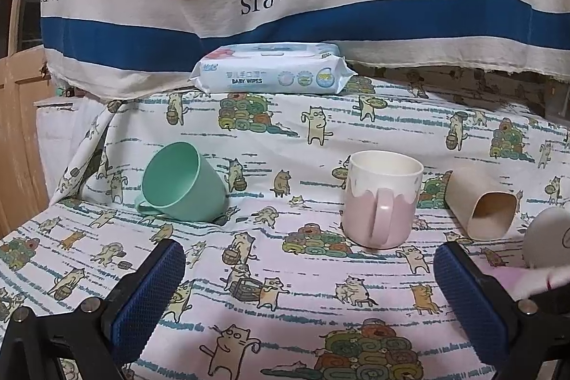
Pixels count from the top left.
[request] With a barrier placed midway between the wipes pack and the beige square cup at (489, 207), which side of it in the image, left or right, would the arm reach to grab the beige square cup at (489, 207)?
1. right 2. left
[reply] 1. right
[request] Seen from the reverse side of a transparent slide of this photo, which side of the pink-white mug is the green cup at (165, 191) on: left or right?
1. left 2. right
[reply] 2. right
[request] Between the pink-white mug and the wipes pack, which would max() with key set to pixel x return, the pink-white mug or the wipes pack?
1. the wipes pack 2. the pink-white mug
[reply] 2. the pink-white mug
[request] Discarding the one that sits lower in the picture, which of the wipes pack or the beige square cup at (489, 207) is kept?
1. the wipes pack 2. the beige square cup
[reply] 1. the wipes pack
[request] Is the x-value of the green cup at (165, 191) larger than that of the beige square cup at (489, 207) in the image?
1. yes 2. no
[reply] 2. no
